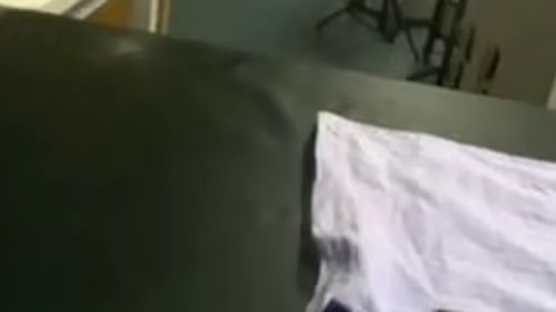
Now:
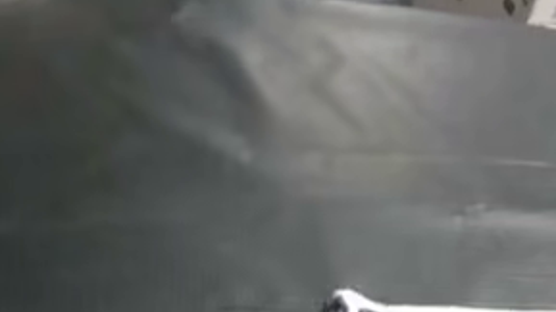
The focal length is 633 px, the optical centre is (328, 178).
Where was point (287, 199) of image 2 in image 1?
[303, 175]
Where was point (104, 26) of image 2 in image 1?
[184, 74]
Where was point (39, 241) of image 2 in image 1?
[138, 178]
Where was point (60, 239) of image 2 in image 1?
[152, 178]
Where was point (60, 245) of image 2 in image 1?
[152, 181]
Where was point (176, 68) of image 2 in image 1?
[232, 101]
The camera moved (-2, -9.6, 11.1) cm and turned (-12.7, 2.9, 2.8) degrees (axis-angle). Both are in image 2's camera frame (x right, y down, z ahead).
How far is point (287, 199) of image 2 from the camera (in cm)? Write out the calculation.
Same point in image 1: (303, 175)
Lens distortion: small
Corrected for the turn = (303, 175) rotated by (12.7, -2.9, -2.8) degrees = (266, 34)
Shift in y = 34 - 199 = -165 px
Pixels from centre = 34 - 178 = -144 px
Depth = (focal length * move down - pixels from centre * move ahead) / shift = (633 * (-9.6) - (-144) * 11.1) / (-165) = (-6076.8 - (-1598.4)) / (-165) = -4478.4 / (-165) = 27.1 cm
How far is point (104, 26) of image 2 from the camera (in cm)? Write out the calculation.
Same point in image 1: (184, 74)
Lens distortion: small
Corrected for the turn = (184, 74) rotated by (12.7, -2.9, -2.8) degrees = (130, -72)
Shift in y = -72 - 26 = -98 px
Pixels from centre = -72 - 178 = -250 px
Depth = (focal length * move down - pixels from centre * move ahead) / shift = (633 * (-9.6) - (-250) * 11.1) / (-98) = (-6076.8 - (-2775)) / (-98) = -3301.8 / (-98) = 33.7 cm
